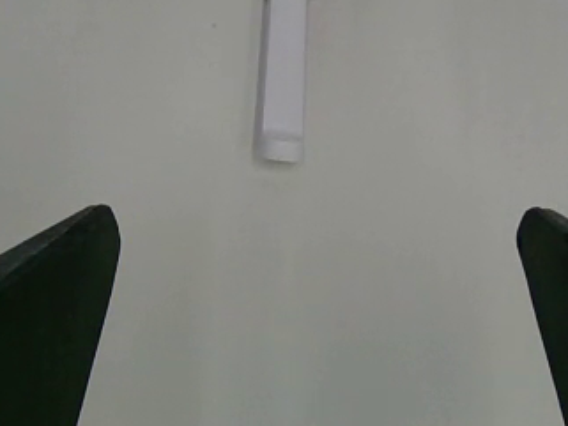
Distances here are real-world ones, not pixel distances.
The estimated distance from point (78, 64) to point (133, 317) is 20 cm.
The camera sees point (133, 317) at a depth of 45 cm.
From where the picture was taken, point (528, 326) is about 47 cm away.
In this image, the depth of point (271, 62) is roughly 51 cm.
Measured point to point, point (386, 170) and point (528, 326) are 15 cm apart.
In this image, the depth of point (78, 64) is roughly 52 cm.
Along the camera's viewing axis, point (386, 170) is 51 cm out.
